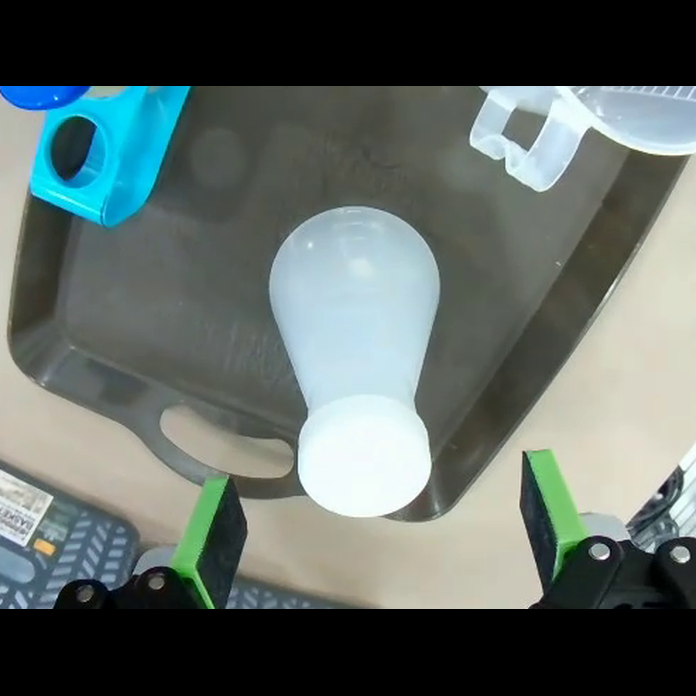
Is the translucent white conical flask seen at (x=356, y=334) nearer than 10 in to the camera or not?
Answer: yes
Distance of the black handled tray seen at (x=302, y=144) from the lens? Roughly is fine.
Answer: Maybe 9 in.
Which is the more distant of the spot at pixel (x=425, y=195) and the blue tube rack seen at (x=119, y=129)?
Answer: The spot at pixel (x=425, y=195) is the farther one.
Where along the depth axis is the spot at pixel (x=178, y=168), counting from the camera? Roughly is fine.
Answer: The depth is 9 in.
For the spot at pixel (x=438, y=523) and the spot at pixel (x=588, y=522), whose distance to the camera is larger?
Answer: The spot at pixel (x=438, y=523) sits farther back.
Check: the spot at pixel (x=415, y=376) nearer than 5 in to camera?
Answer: no
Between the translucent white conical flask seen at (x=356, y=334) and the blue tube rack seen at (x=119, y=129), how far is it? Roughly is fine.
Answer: About 5 in apart.
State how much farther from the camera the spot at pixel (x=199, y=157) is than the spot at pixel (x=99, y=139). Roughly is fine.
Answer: Around 2 in, I think.
